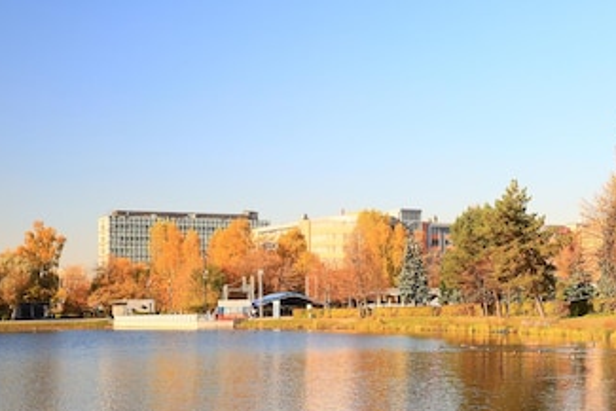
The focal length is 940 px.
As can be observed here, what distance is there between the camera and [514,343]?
2538 inches

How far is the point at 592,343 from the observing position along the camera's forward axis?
61387 millimetres

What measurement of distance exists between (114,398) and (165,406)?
392 cm

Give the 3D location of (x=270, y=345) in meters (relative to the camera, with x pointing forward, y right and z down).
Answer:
(75.22, -3.02, 11.28)

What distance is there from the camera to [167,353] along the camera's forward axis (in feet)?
222

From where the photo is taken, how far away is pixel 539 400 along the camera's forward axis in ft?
104

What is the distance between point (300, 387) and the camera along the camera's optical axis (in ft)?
128

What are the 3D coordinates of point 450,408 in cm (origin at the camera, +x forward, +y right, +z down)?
(3091, 477, 684)

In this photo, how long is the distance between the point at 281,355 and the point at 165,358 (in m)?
7.38

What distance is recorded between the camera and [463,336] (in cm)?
7843

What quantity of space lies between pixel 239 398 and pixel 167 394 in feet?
11.6

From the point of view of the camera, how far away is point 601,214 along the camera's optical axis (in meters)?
74.4

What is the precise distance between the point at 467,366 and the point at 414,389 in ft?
35.5

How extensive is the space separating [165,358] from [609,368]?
1155 inches

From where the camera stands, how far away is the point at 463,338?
75.6 m

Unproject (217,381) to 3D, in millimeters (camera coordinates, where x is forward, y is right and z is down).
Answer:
(42830, -4123, 8044)

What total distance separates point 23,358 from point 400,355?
25.6 metres

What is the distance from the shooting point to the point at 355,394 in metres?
35.6
